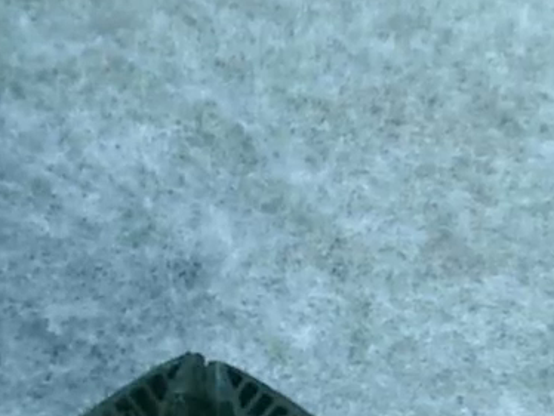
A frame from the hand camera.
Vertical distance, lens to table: 0.135 meters
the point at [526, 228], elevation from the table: 0.000 meters
